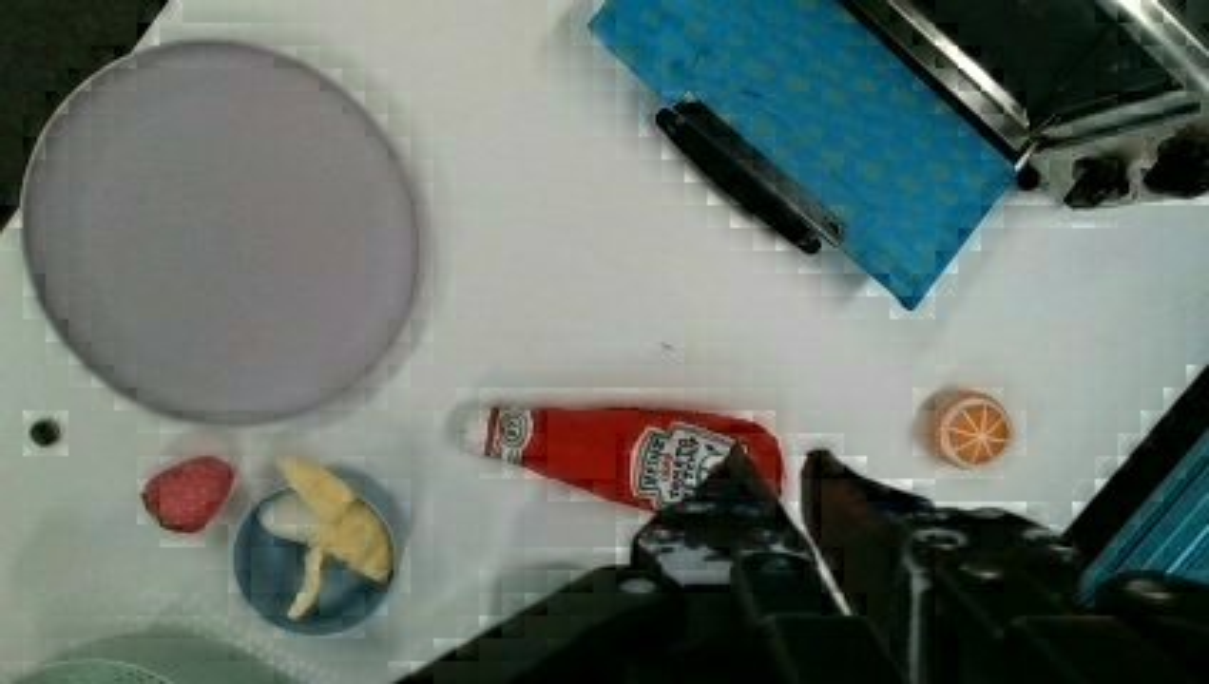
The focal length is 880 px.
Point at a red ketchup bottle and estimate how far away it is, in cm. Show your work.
Location: (637, 454)
Opposite edges: (623, 408), (623, 503)
Size in pixels = 503 - 408 = 95 px
True size: about 4.7 cm
Depth = focal length * true size / size in pixels = 880 * 4.7 / 95 = 43.5 cm
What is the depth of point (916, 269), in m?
0.444
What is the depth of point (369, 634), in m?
0.460
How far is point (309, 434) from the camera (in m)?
0.465
